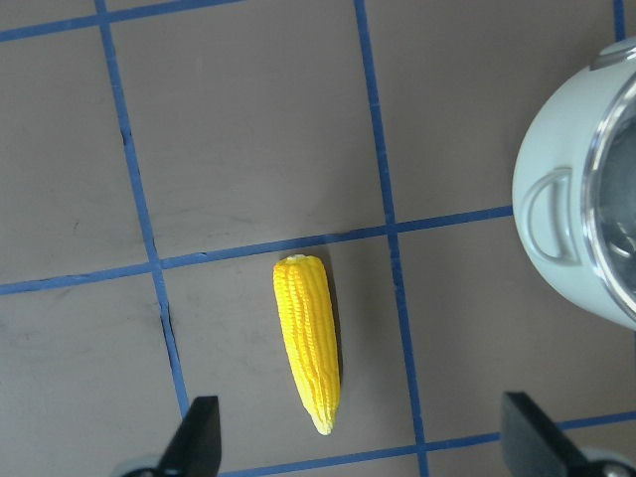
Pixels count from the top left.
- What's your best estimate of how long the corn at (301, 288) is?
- about 18.5 cm
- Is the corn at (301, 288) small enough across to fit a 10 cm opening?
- yes
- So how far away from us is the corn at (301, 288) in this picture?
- about 41.9 cm
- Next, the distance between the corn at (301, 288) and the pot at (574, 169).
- about 23.9 cm
